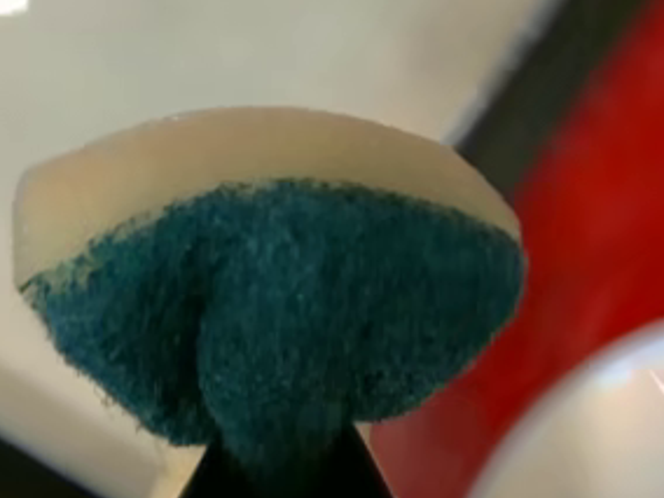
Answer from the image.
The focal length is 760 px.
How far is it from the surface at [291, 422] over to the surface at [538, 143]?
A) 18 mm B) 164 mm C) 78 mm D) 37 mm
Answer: B
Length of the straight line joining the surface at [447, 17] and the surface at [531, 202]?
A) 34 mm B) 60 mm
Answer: B
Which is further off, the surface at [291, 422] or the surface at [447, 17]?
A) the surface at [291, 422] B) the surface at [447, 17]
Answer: B
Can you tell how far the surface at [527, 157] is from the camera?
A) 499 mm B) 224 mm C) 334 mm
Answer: B
